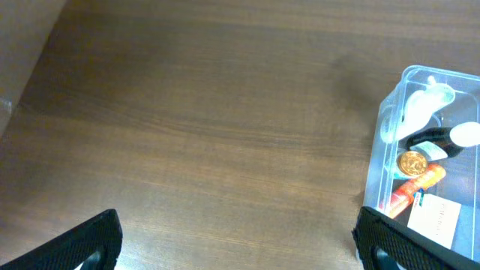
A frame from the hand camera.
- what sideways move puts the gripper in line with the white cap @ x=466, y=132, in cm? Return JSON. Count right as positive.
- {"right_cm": 30.8}
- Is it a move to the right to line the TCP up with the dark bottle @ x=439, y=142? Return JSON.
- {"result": true}
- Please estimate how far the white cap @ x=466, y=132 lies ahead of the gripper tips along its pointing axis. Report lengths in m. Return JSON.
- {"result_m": 0.228}
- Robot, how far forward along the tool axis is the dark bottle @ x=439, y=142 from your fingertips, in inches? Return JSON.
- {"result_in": 9.7}
